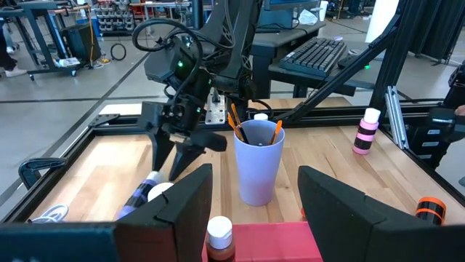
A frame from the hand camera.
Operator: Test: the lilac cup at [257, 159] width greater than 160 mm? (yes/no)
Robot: no
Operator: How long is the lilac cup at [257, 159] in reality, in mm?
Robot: It's about 143 mm long.
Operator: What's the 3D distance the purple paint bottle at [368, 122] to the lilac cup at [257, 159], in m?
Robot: Close to 0.281 m.
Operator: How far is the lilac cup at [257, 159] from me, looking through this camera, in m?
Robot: Looks like 0.340 m.
